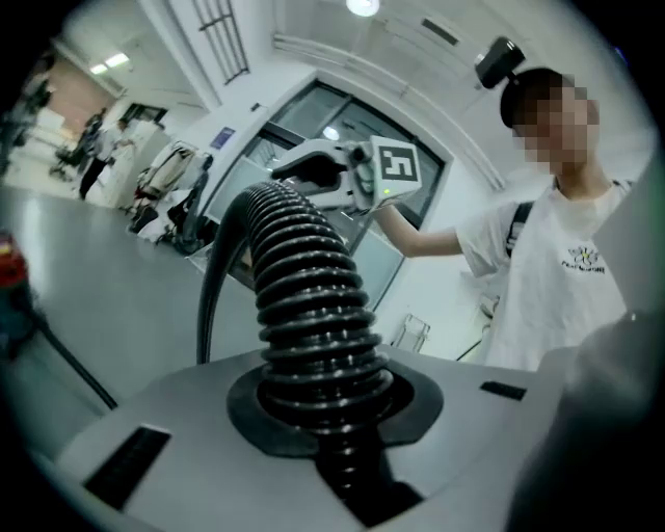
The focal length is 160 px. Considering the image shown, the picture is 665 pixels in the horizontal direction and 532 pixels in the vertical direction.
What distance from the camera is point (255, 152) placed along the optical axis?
233.9 cm

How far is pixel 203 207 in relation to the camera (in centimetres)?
213.2

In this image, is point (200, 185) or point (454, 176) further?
point (454, 176)

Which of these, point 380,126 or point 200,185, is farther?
point 380,126

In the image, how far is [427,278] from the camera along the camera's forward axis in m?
2.49

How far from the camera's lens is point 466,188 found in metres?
2.49

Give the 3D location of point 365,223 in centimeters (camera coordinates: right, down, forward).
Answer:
(57.5, -64.8, 256.6)

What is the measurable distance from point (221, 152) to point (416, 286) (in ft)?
12.74

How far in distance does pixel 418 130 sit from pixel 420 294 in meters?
3.35

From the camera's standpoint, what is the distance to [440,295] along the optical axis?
2.53m

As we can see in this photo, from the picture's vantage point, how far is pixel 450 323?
2581mm

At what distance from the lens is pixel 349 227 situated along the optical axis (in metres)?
2.53

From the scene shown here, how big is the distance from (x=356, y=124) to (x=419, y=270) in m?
3.09

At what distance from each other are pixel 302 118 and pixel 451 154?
3.15 meters

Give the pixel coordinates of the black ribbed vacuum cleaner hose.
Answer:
(307, 302)

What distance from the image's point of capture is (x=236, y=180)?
2.28 m

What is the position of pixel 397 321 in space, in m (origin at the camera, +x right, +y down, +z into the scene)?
(1.107, 0.990, 2.415)
